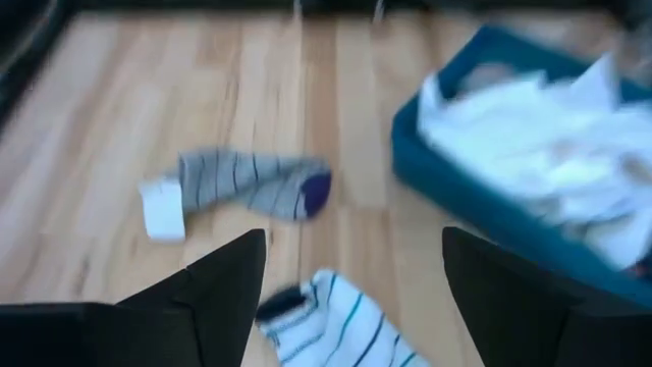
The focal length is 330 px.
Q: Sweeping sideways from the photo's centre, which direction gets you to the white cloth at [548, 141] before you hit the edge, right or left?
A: right
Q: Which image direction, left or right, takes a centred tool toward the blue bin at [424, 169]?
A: right
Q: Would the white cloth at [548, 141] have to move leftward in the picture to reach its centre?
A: yes
